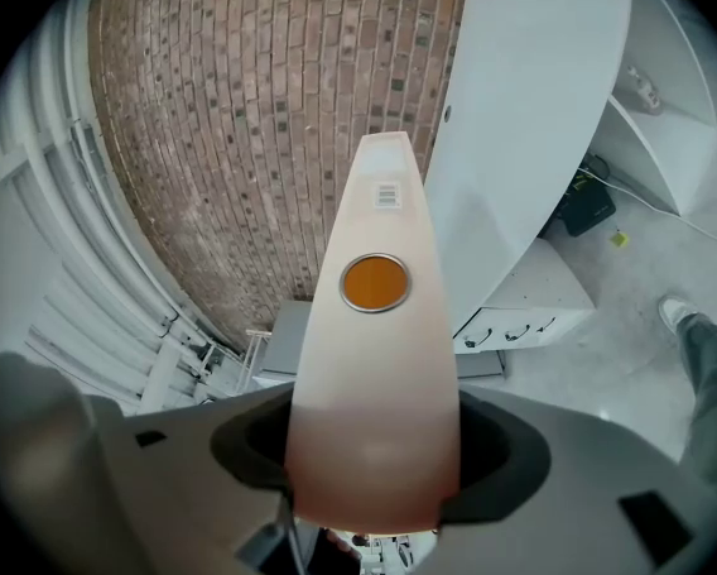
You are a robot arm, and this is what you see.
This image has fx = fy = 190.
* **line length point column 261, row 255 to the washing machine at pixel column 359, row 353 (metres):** Washing machine not found.
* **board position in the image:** column 376, row 351
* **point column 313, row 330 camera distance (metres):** 0.104
